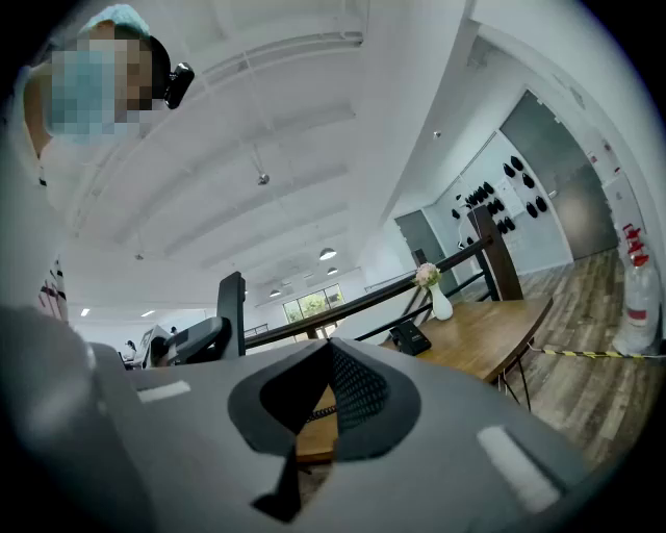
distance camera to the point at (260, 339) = 110 cm
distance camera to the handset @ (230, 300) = 21 cm
